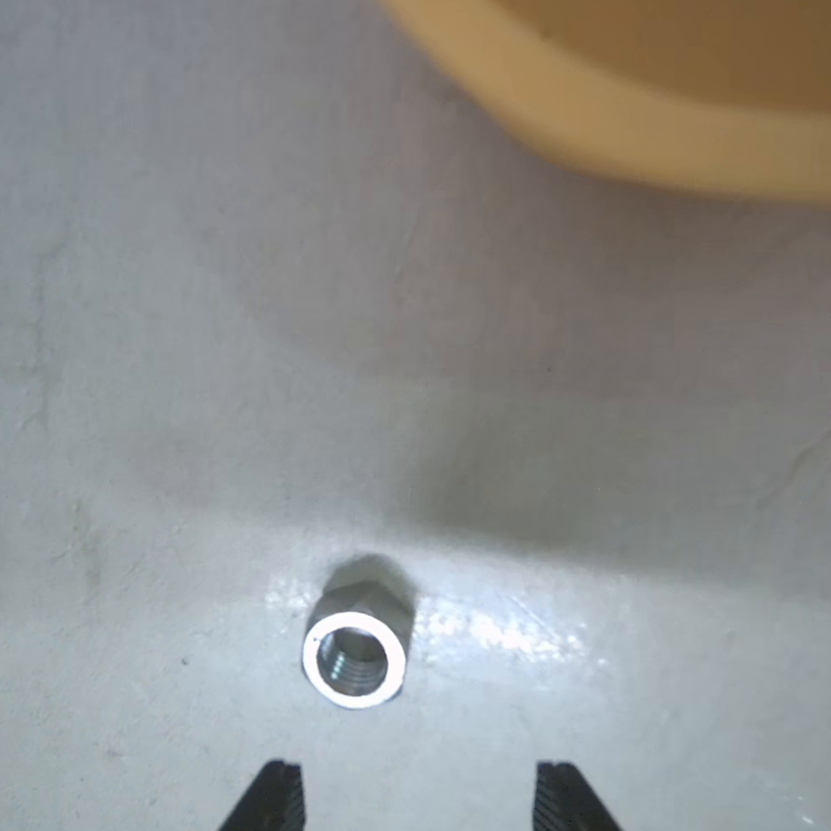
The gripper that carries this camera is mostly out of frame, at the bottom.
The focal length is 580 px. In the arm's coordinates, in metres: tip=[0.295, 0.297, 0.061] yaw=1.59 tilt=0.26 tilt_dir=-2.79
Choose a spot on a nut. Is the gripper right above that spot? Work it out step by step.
Nut: at (355, 658)
Going straight down, the gripper lands at: (439, 648)
Offset right in the picture ≈ -0.020 m
Offset up in the picture ≈ -0.001 m
Picture right, in the arm's axes = (cos(yaw), sin(yaw)) = (cos(1.59), sin(1.59)) = (-0.019, 1.000)
Picture up, in the arm's axes = (-sin(yaw), cos(yaw)) = (-1.000, -0.019)
Move = offset right × picture right + offset up × picture up = -0.020 × (-0.019, 1.000) + (-0.001) × (-1.000, -0.019) = (0.001, -0.020) m
Goal = tip + move = (0.295, 0.297) + (0.001, -0.020) = (0.296, 0.277) m
Distance to move = √(0.001² + (-0.020)²) = 0.02002 m
Lined up (within 0.02 m)? 0.02002 ≥ 0.02, so no
